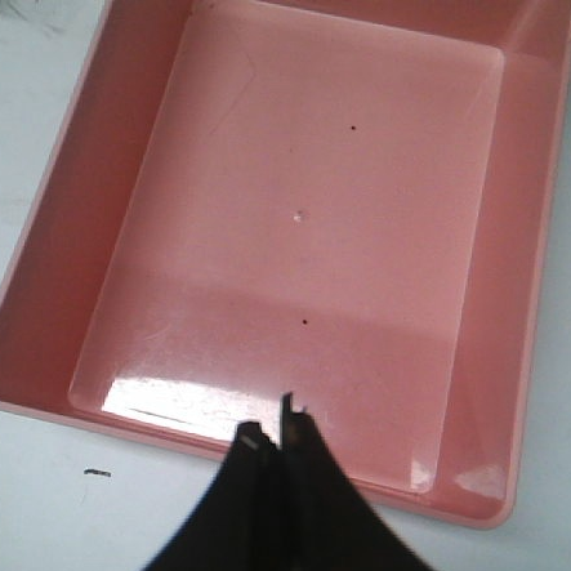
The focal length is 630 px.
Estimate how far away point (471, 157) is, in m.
0.42
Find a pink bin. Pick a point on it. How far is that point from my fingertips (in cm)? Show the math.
Where the fingertips would meet: at (281, 468), depth ≈ 11.7 cm
Pink bin: at (293, 199), depth ≈ 41.1 cm
Forward = object depth − fingertip depth = 41.1 − 11.7 = 29.4 cm
Right of the fingertips ≈ 1.5 cm
Down from the fingertips ≈ -9.4 cm
Straight-line distance = √(forward² + right² + down²) = √(29.4² + 1.5² + (-9.4)²) = 30.9 cm
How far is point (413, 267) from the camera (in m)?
0.40
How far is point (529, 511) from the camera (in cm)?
35.8
